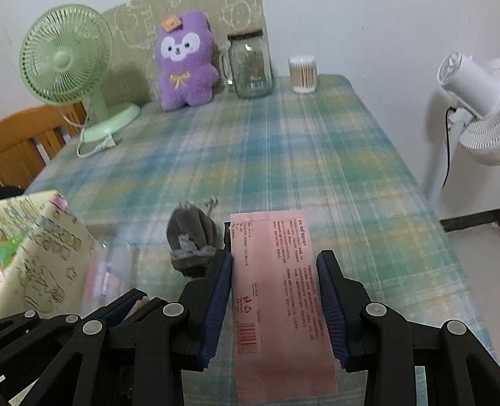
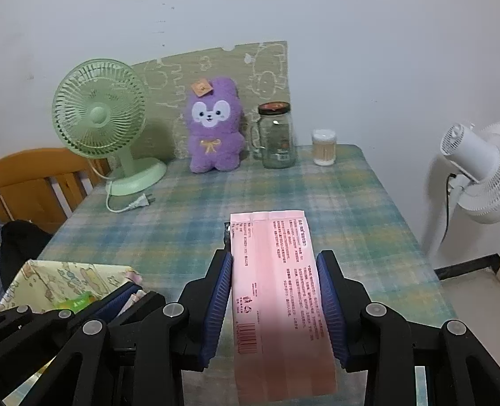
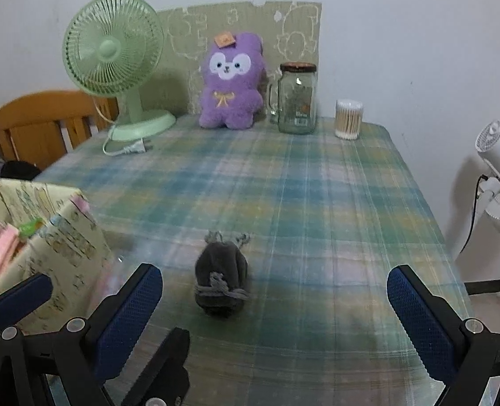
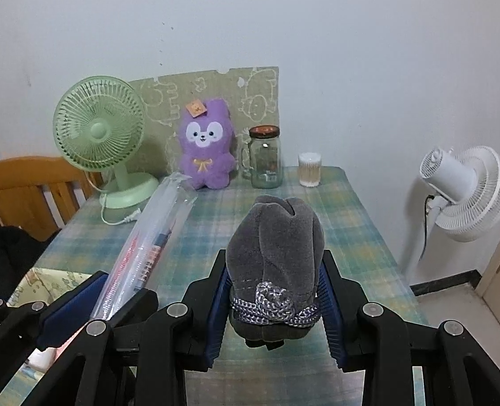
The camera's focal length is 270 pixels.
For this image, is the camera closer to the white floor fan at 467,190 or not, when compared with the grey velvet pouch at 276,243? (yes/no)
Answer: No.
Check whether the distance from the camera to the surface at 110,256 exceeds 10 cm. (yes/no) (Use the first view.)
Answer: Yes.
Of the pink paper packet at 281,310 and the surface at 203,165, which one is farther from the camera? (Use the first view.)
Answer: surface at 203,165
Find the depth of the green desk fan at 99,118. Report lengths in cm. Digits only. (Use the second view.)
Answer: 47.1
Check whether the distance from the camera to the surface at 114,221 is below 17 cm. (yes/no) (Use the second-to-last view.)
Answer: No.
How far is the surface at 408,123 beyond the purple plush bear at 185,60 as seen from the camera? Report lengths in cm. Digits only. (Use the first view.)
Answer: 15.6
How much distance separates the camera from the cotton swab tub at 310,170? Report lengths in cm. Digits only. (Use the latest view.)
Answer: 63.9
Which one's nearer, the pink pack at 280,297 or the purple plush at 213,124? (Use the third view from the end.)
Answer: pink pack
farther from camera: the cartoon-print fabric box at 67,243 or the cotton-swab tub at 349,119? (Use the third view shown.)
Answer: cotton-swab tub
